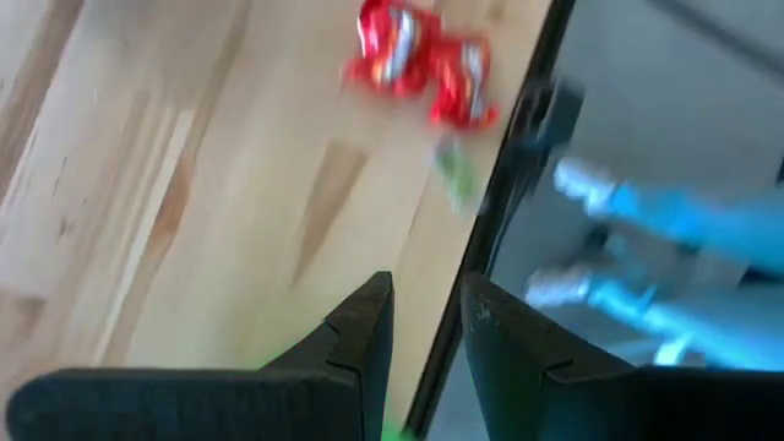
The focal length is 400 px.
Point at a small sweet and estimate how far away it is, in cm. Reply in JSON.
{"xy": [398, 28], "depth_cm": 29.0}
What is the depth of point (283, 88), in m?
0.292
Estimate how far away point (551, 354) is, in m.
0.063
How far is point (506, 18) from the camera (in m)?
0.332
